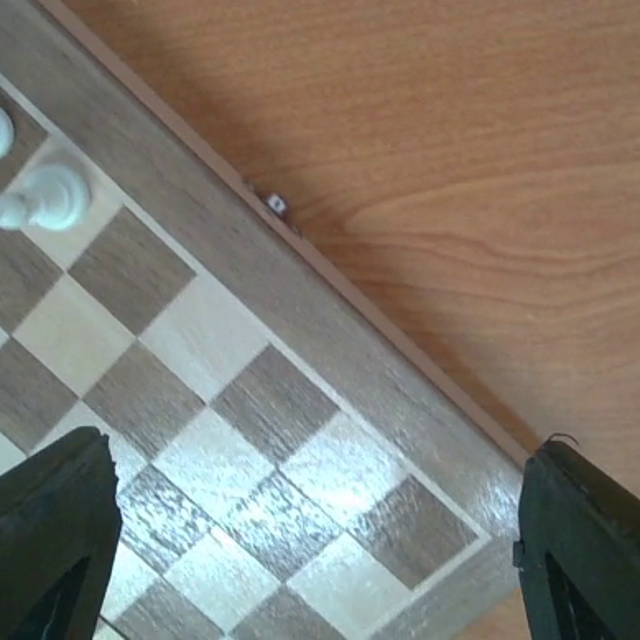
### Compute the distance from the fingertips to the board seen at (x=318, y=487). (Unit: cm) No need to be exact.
12

